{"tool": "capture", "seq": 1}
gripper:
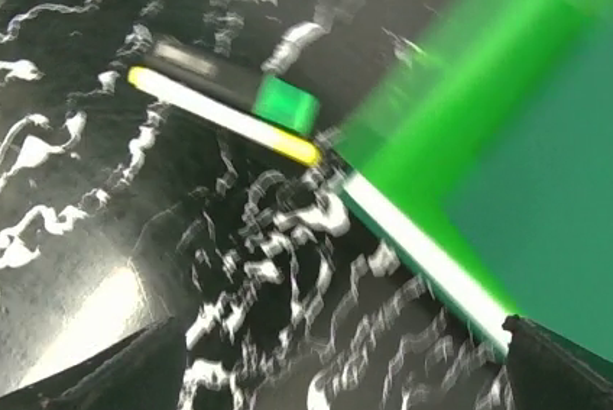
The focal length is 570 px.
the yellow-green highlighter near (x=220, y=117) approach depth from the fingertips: 8.7 inches
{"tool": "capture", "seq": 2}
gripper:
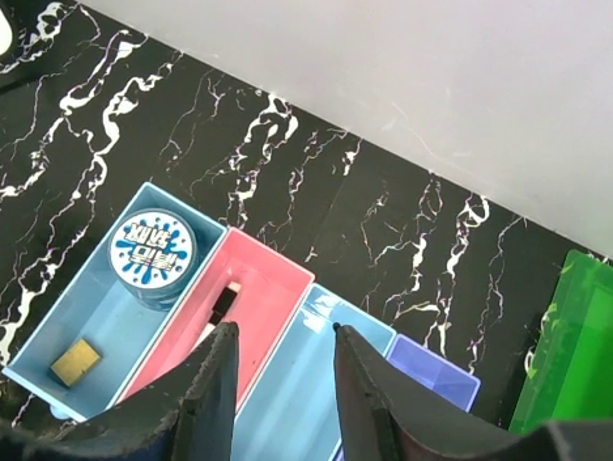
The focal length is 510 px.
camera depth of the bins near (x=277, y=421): 16.6 inches
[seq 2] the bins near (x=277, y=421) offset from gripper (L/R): 0.3 inches to the left
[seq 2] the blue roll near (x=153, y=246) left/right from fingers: 3.8 inches to the left
